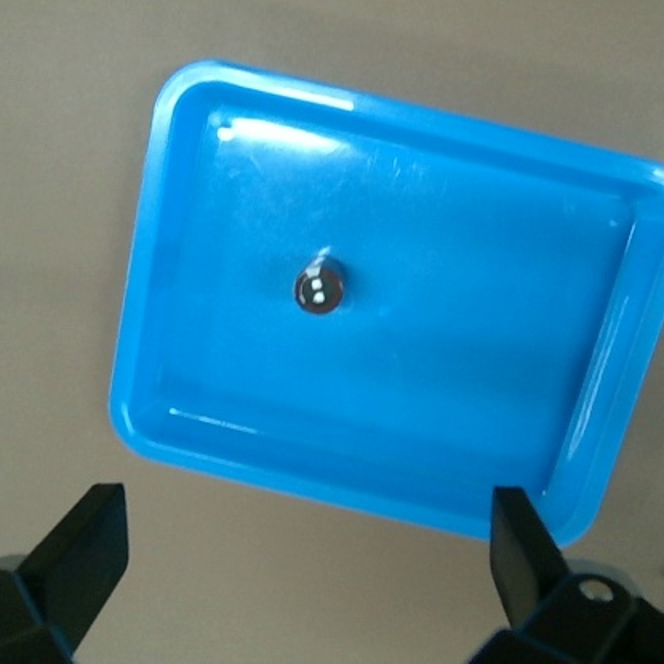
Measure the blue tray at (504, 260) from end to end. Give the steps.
True size ≈ 33.1 cm
Edges: (133, 248), (646, 368)
Apparent size = √((646 - 133)² + (368 - 248)²) = 527 px
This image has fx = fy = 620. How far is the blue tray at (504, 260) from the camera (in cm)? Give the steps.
Depth = focal length · true size / apparent size = 620 · 33.1 / 527 = 38.9 cm
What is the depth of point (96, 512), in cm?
13.4
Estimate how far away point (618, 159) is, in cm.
36.4
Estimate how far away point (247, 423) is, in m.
0.439
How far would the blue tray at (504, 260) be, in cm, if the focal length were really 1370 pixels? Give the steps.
Depth = focal length · true size / apparent size = 1370 · 33.1 / 527 = 86.0 cm
